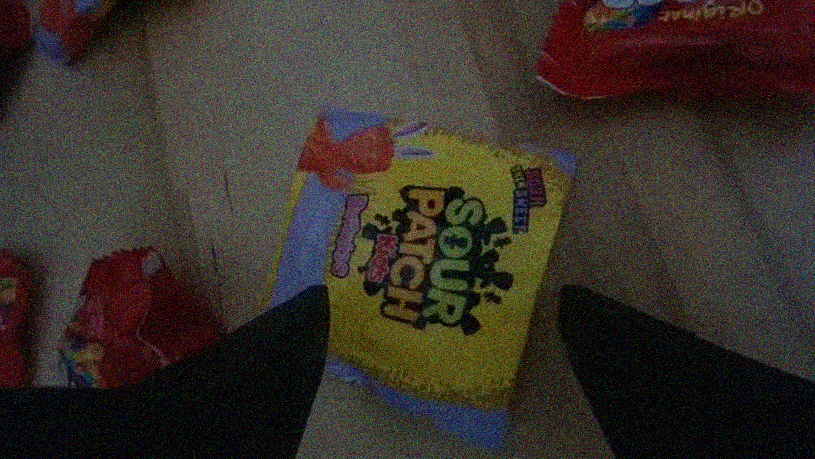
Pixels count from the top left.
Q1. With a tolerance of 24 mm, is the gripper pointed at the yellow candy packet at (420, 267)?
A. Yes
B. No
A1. A

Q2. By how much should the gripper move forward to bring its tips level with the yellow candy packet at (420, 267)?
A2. 6 mm

